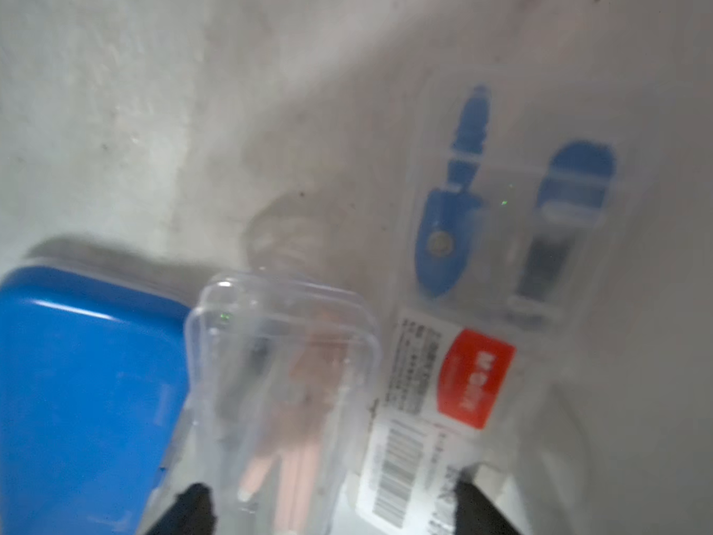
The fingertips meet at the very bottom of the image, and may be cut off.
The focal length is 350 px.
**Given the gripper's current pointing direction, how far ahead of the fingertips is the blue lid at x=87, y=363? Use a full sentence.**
Looking down the gripper's axis, the fingertips are behind the blue lid at x=87, y=363 by 0.028 m.

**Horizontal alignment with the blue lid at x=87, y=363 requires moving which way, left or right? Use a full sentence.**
To center on the blue lid at x=87, y=363, the arm must translate left.

